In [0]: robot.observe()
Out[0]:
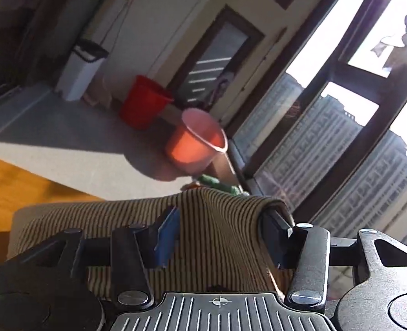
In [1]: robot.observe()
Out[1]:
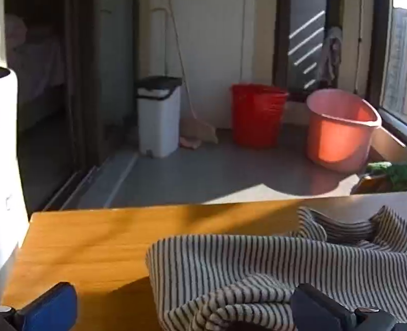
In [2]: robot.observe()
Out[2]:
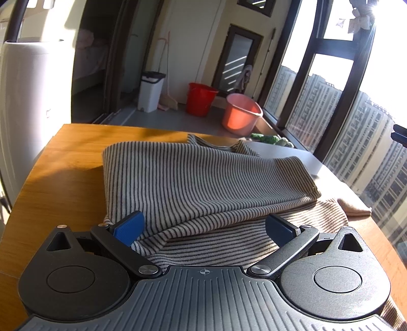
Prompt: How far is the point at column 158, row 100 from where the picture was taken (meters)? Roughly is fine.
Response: The depth is 1.7 m.

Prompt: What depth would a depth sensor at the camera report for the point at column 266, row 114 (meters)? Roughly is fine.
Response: Looks like 2.0 m.

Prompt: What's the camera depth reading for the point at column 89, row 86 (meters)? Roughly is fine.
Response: 1.6 m.

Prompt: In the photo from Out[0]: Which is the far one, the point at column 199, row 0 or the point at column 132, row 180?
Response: The farther one is the point at column 199, row 0.

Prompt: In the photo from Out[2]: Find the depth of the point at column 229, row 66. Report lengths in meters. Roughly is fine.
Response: It's roughly 2.0 m from the lens.

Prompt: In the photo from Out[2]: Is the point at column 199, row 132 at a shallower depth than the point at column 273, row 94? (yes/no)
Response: yes

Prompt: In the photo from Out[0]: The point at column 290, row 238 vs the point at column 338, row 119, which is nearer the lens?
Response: The point at column 290, row 238 is closest.

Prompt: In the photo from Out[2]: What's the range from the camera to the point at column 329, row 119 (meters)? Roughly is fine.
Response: The depth is 1.2 m.

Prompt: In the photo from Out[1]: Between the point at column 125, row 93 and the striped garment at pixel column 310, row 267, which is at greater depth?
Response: I'd go with the point at column 125, row 93.

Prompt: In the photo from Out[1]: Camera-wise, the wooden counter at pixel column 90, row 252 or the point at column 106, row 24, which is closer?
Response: The wooden counter at pixel column 90, row 252, I think.

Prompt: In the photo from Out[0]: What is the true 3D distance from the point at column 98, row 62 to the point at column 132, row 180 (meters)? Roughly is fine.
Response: My estimate is 0.8 m.

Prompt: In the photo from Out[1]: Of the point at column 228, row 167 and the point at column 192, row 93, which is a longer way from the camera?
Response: That's the point at column 192, row 93.

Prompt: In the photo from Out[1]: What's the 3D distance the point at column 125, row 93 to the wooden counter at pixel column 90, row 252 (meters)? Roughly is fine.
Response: Best guess: 2.0 m.

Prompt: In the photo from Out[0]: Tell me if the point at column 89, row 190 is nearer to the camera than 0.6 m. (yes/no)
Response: no

